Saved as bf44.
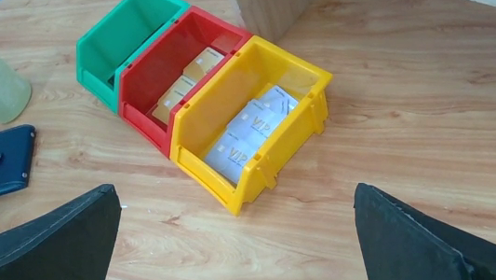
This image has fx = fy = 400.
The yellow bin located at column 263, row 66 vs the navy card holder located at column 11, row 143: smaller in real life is the navy card holder.
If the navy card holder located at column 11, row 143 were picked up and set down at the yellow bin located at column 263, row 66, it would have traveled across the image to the right.
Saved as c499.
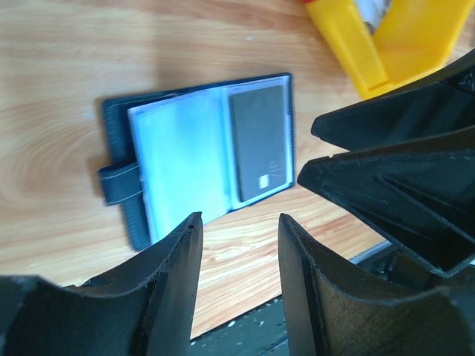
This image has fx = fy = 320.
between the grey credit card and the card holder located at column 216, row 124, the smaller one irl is the grey credit card.
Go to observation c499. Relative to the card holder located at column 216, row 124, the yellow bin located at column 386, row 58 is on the right in the image.
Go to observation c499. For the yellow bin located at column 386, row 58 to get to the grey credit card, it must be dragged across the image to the left.
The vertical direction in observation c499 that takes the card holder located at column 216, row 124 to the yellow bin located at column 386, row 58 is up.
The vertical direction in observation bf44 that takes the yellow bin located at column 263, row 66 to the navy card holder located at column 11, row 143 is down.
